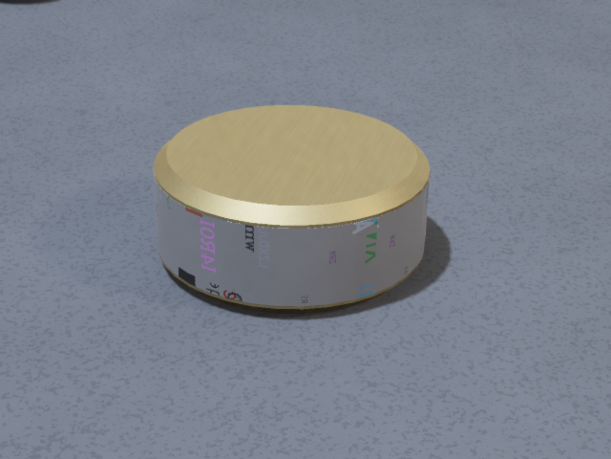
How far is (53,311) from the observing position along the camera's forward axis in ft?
1.080

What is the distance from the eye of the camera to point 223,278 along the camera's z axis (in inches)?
12.80

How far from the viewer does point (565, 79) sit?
20.17 inches

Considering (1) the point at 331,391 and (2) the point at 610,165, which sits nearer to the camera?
(1) the point at 331,391

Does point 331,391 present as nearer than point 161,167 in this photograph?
Yes

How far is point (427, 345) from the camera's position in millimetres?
316

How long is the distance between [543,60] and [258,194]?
0.850 ft

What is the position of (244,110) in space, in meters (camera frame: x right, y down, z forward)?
(-0.020, -0.040, 0.377)

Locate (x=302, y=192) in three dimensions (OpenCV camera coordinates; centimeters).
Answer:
(-0.1, -1.0, 32.2)

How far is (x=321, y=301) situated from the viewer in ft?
1.065

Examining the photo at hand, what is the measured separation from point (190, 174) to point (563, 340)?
0.385 ft

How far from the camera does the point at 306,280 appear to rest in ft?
1.052

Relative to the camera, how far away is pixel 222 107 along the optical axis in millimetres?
475

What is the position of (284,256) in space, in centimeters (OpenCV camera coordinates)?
(-0.6, 0.8, 31.7)

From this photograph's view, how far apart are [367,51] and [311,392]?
11.04 inches

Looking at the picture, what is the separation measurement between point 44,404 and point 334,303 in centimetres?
8.7

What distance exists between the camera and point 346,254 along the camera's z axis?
1.050 ft

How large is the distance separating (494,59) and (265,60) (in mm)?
108

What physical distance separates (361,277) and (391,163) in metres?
0.038

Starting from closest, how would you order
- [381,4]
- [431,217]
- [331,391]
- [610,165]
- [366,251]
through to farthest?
[331,391] < [366,251] < [431,217] < [610,165] < [381,4]

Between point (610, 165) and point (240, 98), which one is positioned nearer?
point (610, 165)

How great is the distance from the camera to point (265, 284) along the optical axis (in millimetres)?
322

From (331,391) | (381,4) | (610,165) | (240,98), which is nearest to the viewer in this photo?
(331,391)
